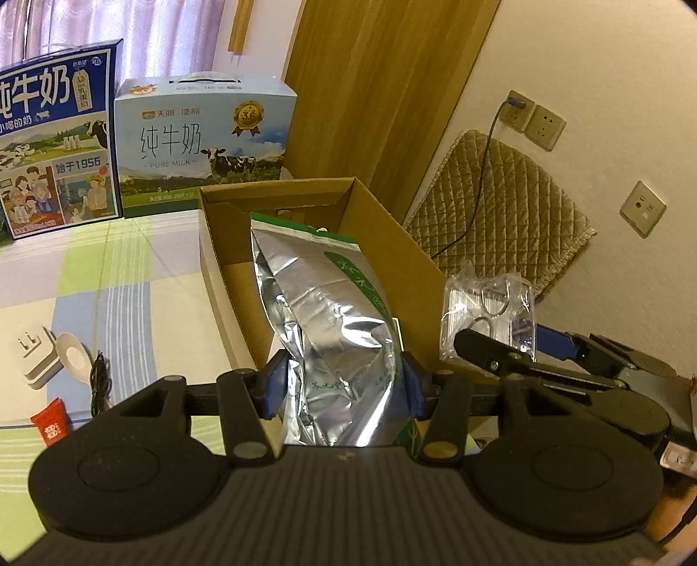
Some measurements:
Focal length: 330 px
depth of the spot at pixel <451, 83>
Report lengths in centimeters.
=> 71.7 centimeters
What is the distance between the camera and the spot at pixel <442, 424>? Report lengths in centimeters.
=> 7.0 centimeters
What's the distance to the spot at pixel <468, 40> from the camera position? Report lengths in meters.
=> 0.623 meters
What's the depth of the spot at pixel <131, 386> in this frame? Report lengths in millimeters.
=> 277 millimeters
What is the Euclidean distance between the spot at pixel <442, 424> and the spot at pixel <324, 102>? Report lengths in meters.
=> 0.676 meters
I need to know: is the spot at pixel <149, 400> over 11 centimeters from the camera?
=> No
